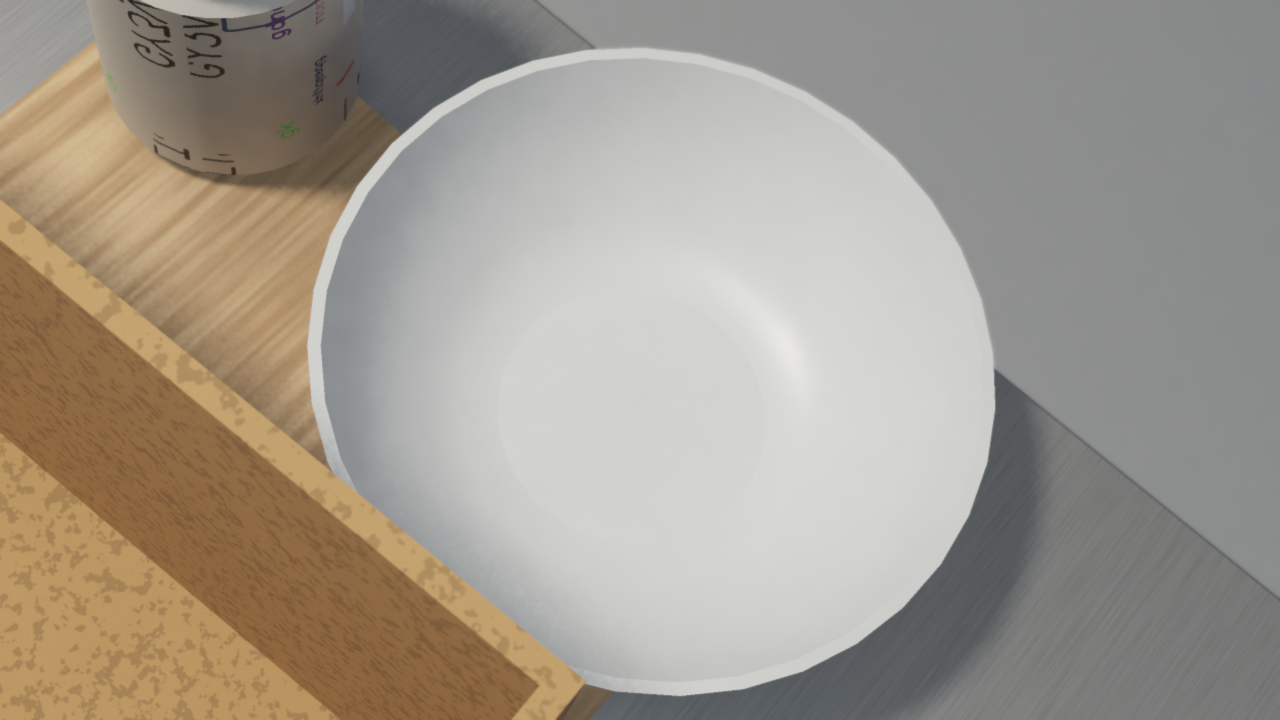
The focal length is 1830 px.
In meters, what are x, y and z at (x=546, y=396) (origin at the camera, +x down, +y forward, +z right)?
(0.009, 0.475, -0.024)

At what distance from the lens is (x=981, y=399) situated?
1.459ft

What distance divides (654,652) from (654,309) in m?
0.101

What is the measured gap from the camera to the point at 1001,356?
1546 mm

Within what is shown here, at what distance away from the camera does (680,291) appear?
492mm

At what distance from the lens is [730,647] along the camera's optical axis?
0.431m

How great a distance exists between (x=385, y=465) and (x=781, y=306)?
4.66 inches

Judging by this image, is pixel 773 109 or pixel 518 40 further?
pixel 518 40

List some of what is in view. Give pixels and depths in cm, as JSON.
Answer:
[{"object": "bowl", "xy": [656, 365], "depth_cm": 48.3}]

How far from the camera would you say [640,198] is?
0.488m

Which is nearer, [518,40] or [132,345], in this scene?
[132,345]

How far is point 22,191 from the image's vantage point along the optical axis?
18.84 inches

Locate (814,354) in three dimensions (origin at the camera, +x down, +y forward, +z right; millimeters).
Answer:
(-1, 485, 46)

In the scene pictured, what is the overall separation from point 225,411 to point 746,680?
162 millimetres

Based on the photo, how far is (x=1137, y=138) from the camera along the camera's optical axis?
164.8 centimetres

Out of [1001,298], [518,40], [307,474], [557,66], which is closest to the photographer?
[307,474]

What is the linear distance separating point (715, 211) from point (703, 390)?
0.159 feet

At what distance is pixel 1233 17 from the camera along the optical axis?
5.625ft
